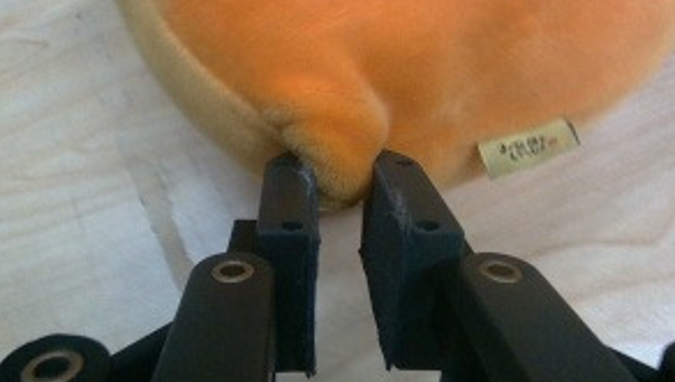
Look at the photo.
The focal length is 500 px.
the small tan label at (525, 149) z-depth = 14.6 centimetres
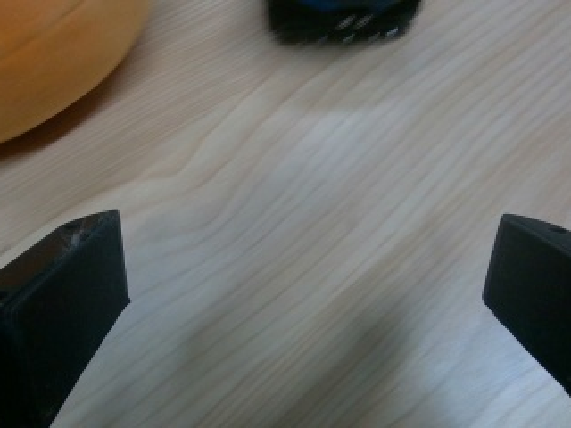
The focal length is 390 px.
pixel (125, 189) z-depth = 14.2 centimetres
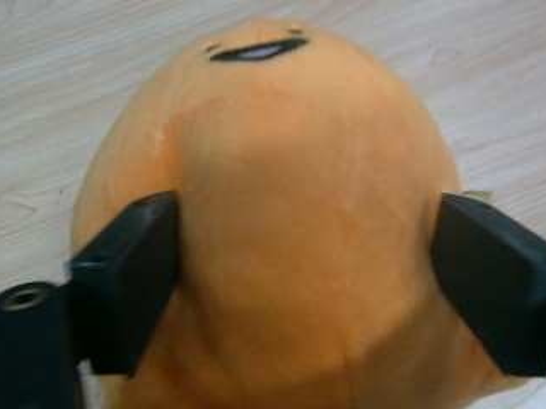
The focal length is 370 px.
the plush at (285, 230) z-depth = 9.8 centimetres
